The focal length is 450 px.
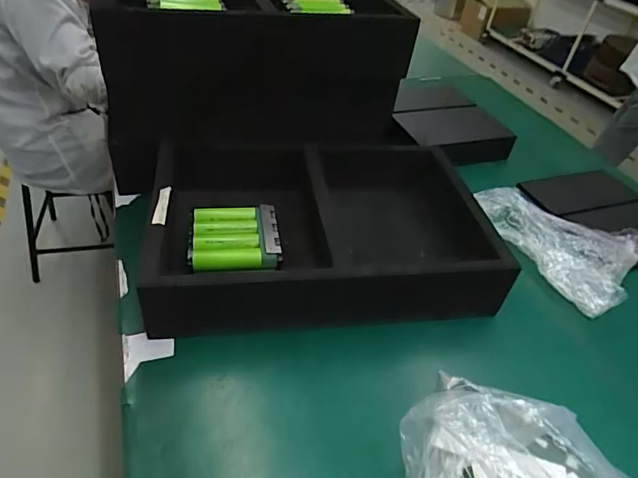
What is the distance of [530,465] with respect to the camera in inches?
20.60

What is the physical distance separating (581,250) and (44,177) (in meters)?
1.457

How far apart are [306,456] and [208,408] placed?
0.143 m

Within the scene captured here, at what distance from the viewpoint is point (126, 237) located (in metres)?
1.597

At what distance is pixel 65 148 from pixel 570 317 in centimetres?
135.9

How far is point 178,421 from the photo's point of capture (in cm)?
58.2

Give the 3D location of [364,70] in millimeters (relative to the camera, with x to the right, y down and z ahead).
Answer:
(89, -329, 884)

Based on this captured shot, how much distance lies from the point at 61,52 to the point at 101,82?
102 mm

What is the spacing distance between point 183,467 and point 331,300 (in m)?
0.291

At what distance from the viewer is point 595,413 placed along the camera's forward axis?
70.9 centimetres

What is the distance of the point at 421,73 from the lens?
5.230ft

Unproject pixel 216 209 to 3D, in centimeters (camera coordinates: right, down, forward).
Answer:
(-17.9, -5.1, 78.5)

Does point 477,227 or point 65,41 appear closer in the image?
point 477,227

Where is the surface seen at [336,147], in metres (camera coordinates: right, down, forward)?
(0.036, -0.190, 0.934)

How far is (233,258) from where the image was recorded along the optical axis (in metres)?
0.707

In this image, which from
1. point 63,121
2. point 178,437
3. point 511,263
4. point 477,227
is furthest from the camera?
point 63,121

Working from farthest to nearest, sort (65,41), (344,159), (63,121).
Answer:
(63,121) > (65,41) > (344,159)

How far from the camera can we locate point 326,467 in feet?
1.811

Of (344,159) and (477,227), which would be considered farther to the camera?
(344,159)

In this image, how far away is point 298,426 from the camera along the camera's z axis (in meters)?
0.585

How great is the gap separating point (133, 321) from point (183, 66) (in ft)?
1.659

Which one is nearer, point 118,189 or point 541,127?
point 118,189

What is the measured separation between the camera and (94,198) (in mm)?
1559
